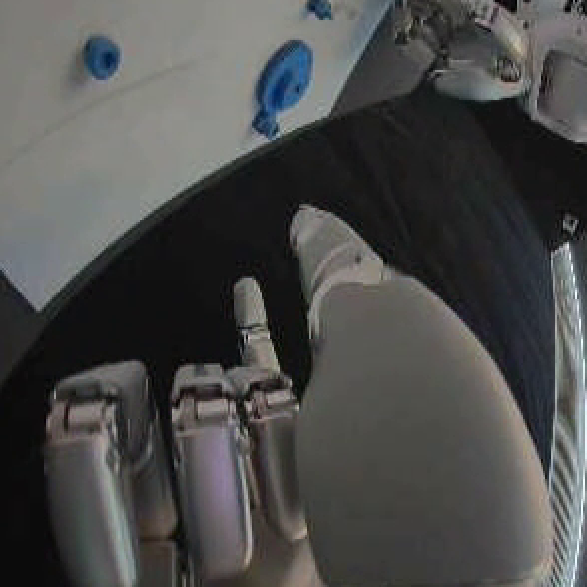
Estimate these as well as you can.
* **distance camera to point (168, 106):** 157 mm.
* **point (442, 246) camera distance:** 1022 mm.
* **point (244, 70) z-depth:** 187 mm.
